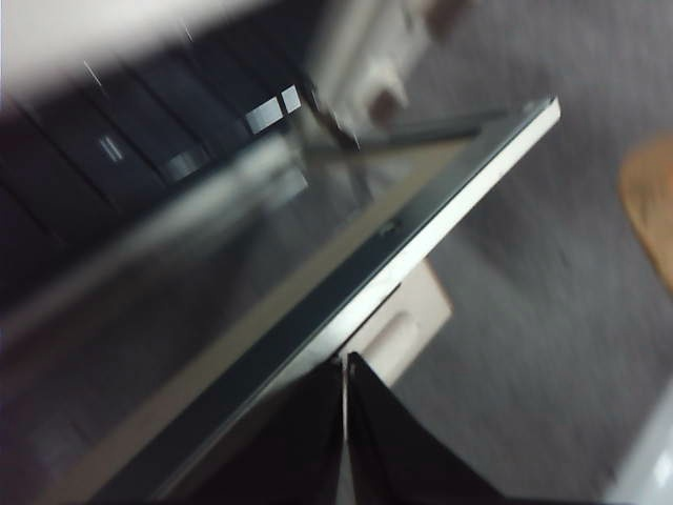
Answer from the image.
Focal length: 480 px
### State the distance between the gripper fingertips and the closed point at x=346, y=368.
1.0 inches

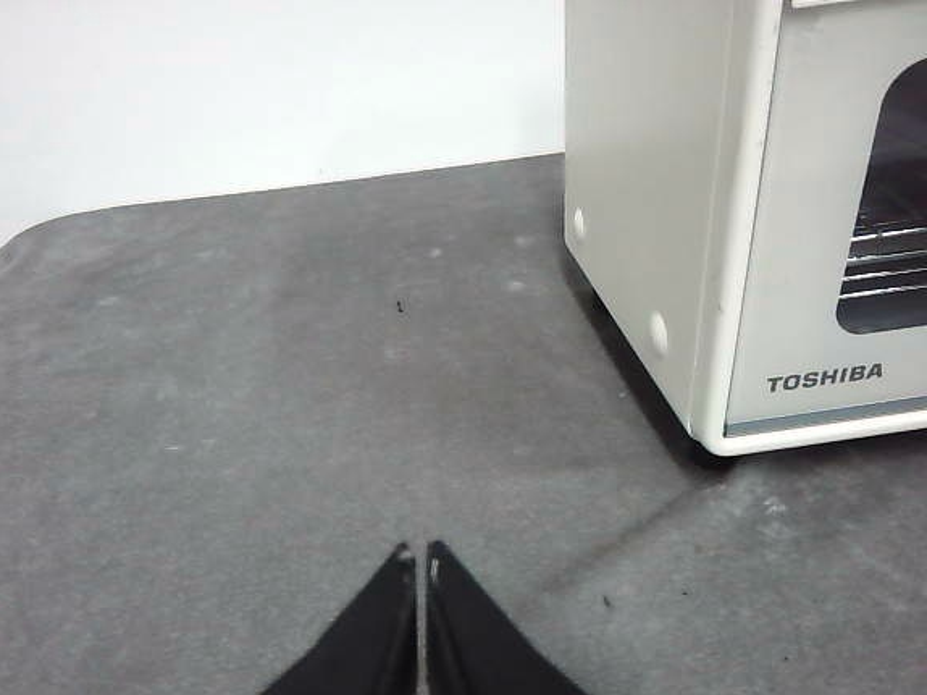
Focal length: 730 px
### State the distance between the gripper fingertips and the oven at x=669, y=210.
7.4 inches

